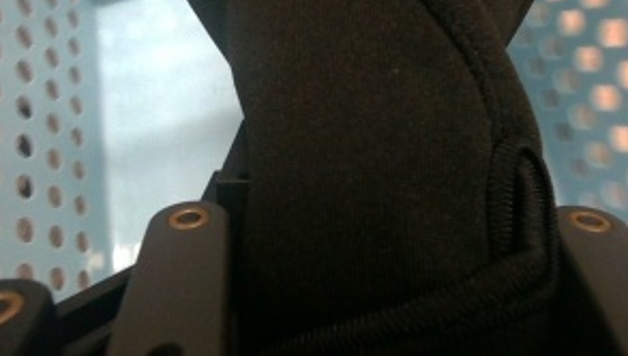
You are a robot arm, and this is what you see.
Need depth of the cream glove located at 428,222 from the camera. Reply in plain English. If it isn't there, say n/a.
n/a
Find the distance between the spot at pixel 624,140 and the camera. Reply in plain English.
The image puts the spot at pixel 624,140 at a depth of 0.144 m.
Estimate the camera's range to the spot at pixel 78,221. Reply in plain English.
The camera sees the spot at pixel 78,221 at a depth of 0.182 m.
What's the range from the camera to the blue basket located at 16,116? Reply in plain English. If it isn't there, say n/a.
In camera coordinates, the blue basket located at 16,116 has a depth of 0.164 m.
